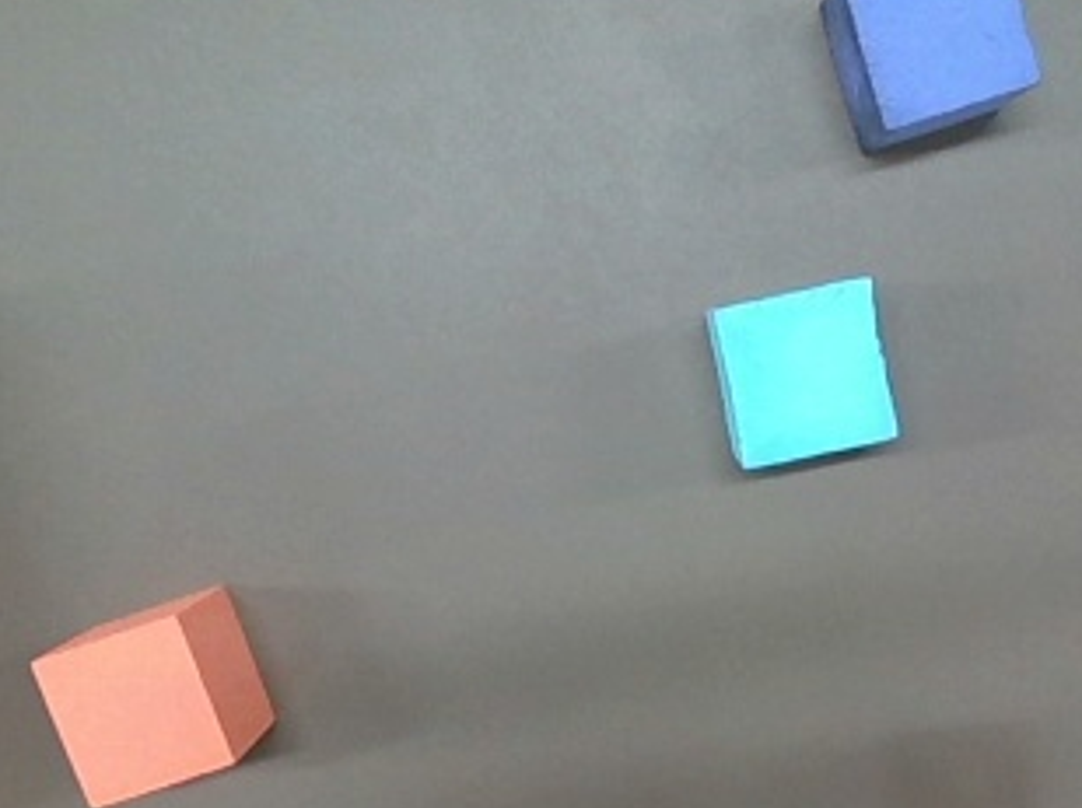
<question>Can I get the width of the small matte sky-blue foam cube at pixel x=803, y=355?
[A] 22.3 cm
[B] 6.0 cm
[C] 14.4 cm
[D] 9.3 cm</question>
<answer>B</answer>
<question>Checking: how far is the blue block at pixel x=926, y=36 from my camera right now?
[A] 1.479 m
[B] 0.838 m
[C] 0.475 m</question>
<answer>C</answer>
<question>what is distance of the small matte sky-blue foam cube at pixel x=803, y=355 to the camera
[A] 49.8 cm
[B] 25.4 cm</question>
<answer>A</answer>
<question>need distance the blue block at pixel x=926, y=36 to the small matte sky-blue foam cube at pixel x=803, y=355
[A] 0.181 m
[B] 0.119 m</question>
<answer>B</answer>
